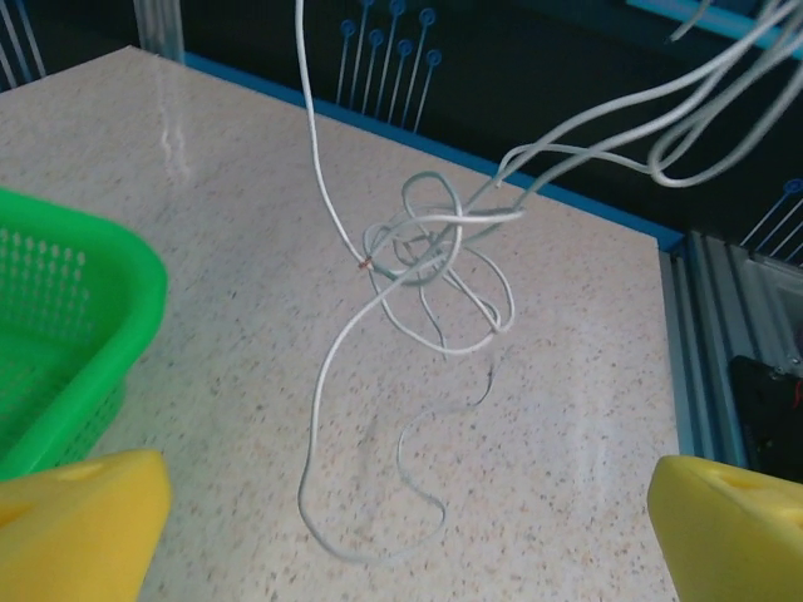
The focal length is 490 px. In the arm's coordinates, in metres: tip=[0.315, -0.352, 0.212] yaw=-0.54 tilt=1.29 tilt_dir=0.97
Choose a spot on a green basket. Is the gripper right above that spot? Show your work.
Green basket: at (63, 301)
Spot straight below the gripper: below the picture
Error right in the picture ≈ -0.176 m
Error up in the picture ≈ 0.158 m
Picture right, in the arm's axes = (cos(yaw), sin(yaw)) = (cos(-0.54), sin(-0.54)) = (0.858, -0.514)
Picture up, in the arm's axes = (-sin(yaw), cos(yaw)) = (0.514, 0.858)
Move = error right * picture right + error up * picture up = -0.176 * (0.858, -0.514) + 0.158 * (0.514, 0.858) = (-0.070, 0.226) m
Goal = tip + move = (0.315, -0.352) + (-0.070, 0.226) = (0.245, -0.126) m
Length of the move = sqrt((-0.070)^2 + 0.226^2) = 0.237 m
Lined up (within 0.02 m)? 0.237 >= 0.02, so no
